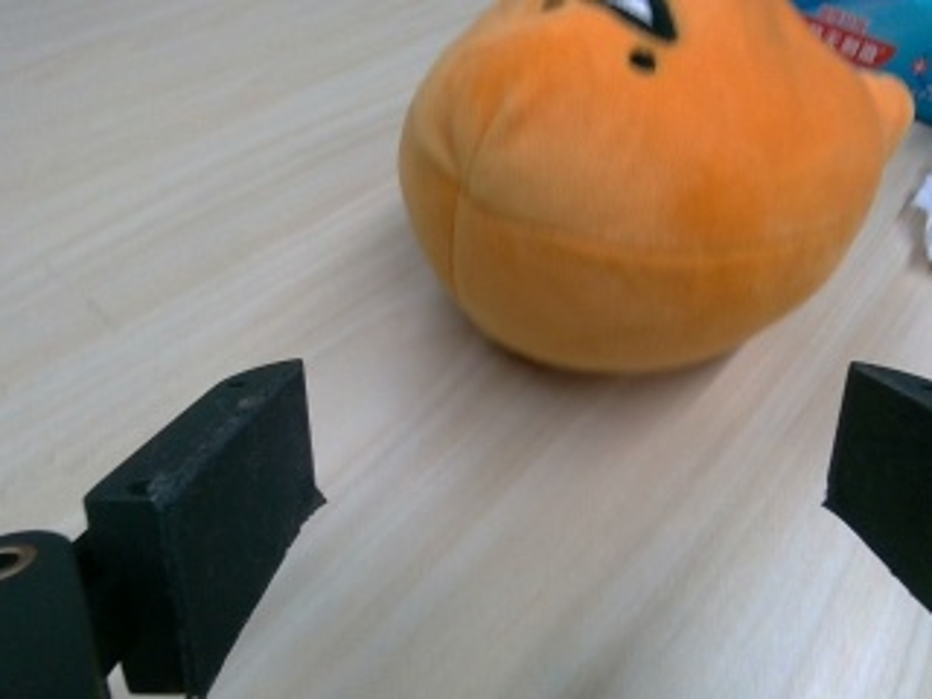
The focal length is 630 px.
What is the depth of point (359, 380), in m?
0.197
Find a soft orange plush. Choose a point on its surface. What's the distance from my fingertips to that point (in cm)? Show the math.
Where the fingertips would meet: at (569, 391), depth ≈ 11.4 cm
Soft orange plush: at (642, 190), depth ≈ 13.7 cm
Ahead = object depth - fingertip depth = 13.7 - 11.4 = 2.3 cm
Right of the fingertips ≈ 1.8 cm
Down from the fingertips ≈ -4.2 cm
Distance = sqrt(ahead^2 + right^2 + down^2) = sqrt(2.3^2 + 1.8^2 + (-4.2)^2) = 5.1 cm
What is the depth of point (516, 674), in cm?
14.7
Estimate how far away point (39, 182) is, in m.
0.247
